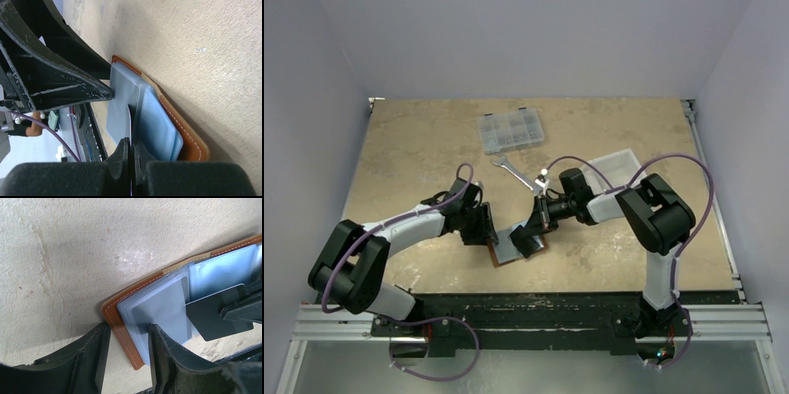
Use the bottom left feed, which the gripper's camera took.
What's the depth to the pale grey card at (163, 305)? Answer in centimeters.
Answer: 15.0 centimeters
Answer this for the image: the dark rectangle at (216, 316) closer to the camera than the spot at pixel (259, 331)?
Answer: yes
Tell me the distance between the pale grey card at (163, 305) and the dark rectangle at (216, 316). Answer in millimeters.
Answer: 57 millimeters
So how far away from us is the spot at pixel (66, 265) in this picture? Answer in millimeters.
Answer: 112 millimeters
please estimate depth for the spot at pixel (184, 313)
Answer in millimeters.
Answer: 167 millimeters
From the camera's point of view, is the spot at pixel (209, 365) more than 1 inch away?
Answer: yes
